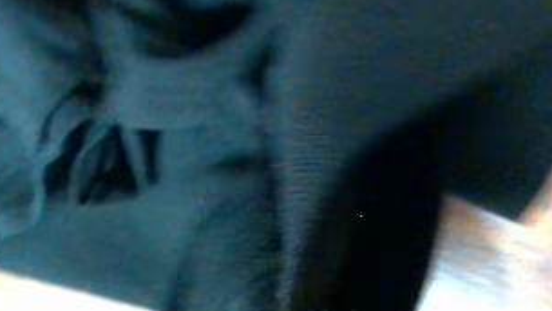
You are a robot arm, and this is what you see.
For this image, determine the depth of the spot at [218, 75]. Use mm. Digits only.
286

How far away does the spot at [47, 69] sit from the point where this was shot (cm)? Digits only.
32.4

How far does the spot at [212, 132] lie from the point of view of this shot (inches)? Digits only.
11.9

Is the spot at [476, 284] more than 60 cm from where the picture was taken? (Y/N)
N

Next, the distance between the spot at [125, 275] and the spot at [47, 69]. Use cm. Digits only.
12.5

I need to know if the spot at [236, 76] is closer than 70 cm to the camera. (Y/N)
Y

